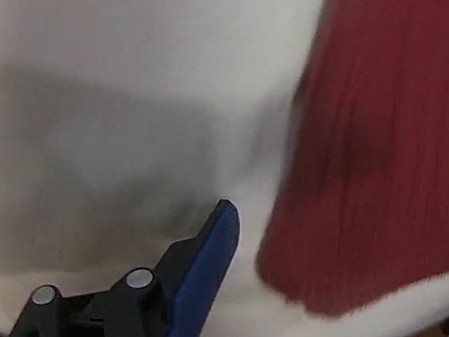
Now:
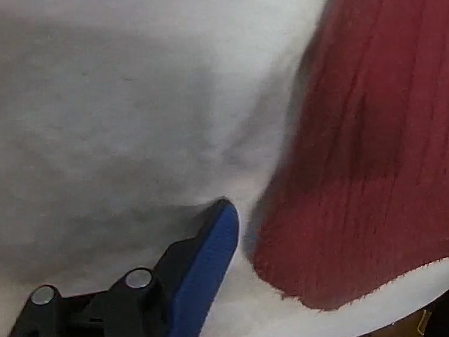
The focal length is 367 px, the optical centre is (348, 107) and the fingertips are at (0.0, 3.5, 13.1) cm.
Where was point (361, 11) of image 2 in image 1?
[347, 46]
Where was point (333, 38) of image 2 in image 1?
[321, 73]
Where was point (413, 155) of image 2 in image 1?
[409, 170]
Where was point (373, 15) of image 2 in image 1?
[358, 49]
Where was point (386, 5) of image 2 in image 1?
[368, 41]
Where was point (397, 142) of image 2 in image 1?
[390, 156]
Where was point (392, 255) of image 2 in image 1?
[396, 265]
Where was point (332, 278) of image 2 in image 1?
[336, 286]
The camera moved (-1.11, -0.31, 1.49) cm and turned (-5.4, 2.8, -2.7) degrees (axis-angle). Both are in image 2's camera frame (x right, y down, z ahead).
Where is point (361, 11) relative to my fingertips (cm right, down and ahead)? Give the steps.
Match in image 1: (347, 46)
Lens distortion: small
Without the rotation = (347, 46) rotated by (5.4, -2.8, 2.7) degrees = (333, 9)
Shift in x = 333 - 361 = -28 px
Pixels from centre = 333 - 348 = -15 px
Depth = (focal length × move right - pixels from centre × move ahead) / shift = (367 × (-1.11) - (-15) × 1.49) / (-28) = (-407.37 - (-22.35)) / (-28) = -385.02 / (-28) = 13.8 cm
Right of the camera = (x - centre x) × depth / focal length = (361 - 348) × 13.8 / 367 = 0.5 cm
Down from the camera = (y - centre y) × depth / focal length = (11 - 107) × 13.8 / 367 = -3.6 cm
Offset = (right, down, depth) - fingertips = (0.5, -3.6, 13.8) - (0.0, 3.5, 13.1) = (0.5, -7.1, 0.7) cm
Between the fingers? no
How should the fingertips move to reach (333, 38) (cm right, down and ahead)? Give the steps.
Match in image 1: (321, 73)
Lens distortion: small
Without the rotation = (321, 73) rotated by (5.4, -2.8, 2.7) degrees = (305, 36)
Shift in x = 305 - 333 = -28 px
Pixels from centre = 305 - 348 = -43 px
Depth = (focal length × move right - pixels from centre × move ahead) / shift = (367 × (-1.11) - (-43) × 1.49) / (-28) = (-407.37 - (-64.07)) / (-28) = -343.3 / (-28) = 12.3 cm
Right of the camera = (x - centre x) × depth / focal length = (333 - 348) × 12.3 / 367 = -0.5 cm
Down from the camera = (y - centre y) × depth / focal length = (38 - 107) × 12.3 / 367 = -2.3 cm
Offset = (right, down, depth) - fingertips = (-0.5, -2.3, 12.3) - (0.0, 3.5, 13.1) = (-0.5, -5.8, -0.8) cm
Between the fingers? no
